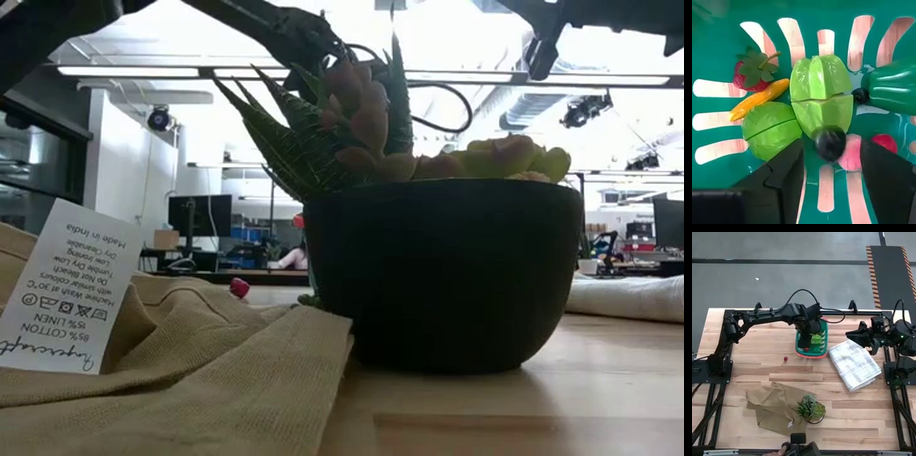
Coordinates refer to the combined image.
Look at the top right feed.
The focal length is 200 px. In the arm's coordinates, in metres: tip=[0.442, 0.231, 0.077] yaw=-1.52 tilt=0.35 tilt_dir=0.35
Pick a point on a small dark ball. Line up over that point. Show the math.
Small dark ball: at (829, 142)
Going straight down, the gripper lands at: (836, 145)
Error right in the picture: about -0.004 m
Error up in the picture: about 0.001 m
Picture right, in the arm's axes = (cos(yaw), sin(yaw)) = (cos(-1.52), sin(-1.52)) = (0.051, -0.999)
Picture up, in the arm's axes = (-sin(yaw), cos(yaw)) = (0.999, 0.051)
Move = error right * picture right + error up * picture up = -0.004 * (0.051, -0.999) + 0.001 * (0.999, 0.051) = (0.001, 0.004) m
New position = tip + move = (0.442, 0.231) + (0.001, 0.004) = (0.443, 0.235) m
Distance to move = sqrt(0.001^2 + 0.004^2) = 0.004 m
Lined up to begin with (within 0.02 m)? 0.004 < 0.02, so yes
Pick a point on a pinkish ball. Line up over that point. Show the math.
Pinkish ball: at (852, 154)
Going straight down, the gripper lands at: (836, 145)
Error right in the picture: about 0.010 m
Error up in the picture: about -0.011 m
Picture right, in the arm's axes = (cos(yaw), sin(yaw)) = (cos(-1.52), sin(-1.52)) = (0.051, -0.999)
Picture up, in the arm's axes = (-sin(yaw), cos(yaw)) = (0.999, 0.051)
Move = error right * picture right + error up * picture up = 0.010 * (0.051, -0.999) + (-0.011) * (0.999, 0.051) = (-0.010, -0.011) m
New position = tip + move = (0.442, 0.231) + (-0.010, -0.011) = (0.432, 0.220) m
Distance to move = sqrt((-0.010)^2 + (-0.011)^2) = 0.015 m
Lined up to begin with (within 0.02 m)? 0.015 < 0.02, so yes
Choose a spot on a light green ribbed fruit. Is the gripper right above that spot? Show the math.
Light green ribbed fruit: at (823, 93)
Going straight down, the gripper lands at: (836, 145)
Error right in the picture: about -0.008 m
Error up in the picture: about 0.032 m
Picture right, in the arm's axes = (cos(yaw), sin(yaw)) = (cos(-1.52), sin(-1.52)) = (0.051, -0.999)
Picture up, in the arm's axes = (-sin(yaw), cos(yaw)) = (0.999, 0.051)
Move = error right * picture right + error up * picture up = -0.008 * (0.051, -0.999) + 0.032 * (0.999, 0.051) = (0.032, 0.010) m
New position = tip + move = (0.442, 0.231) + (0.032, 0.010) = (0.474, 0.241) m
Distance to move = sqrt(0.032^2 + 0.010^2) = 0.034 m
Lined up (within 0.02 m)? 0.034 >= 0.02, so no
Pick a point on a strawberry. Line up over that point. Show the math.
Strawberry: at (752, 71)
Going straight down, the gripper lands at: (836, 145)
Error right in the picture: about -0.071 m
Error up in the picture: about 0.055 m
Picture right, in the arm's axes = (cos(yaw), sin(yaw)) = (cos(-1.52), sin(-1.52)) = (0.051, -0.999)
Picture up, in the arm's axes = (-sin(yaw), cos(yaw)) = (0.999, 0.051)
Move = error right * picture right + error up * picture up = -0.071 * (0.051, -0.999) + 0.055 * (0.999, 0.051) = (0.051, 0.074) m
New position = tip + move = (0.442, 0.231) + (0.051, 0.074) = (0.493, 0.305) m
Distance to move = sqrt(0.051^2 + 0.074^2) = 0.090 m
Lined up to begin with (within 0.02 m)? 0.090 >= 0.02, so no
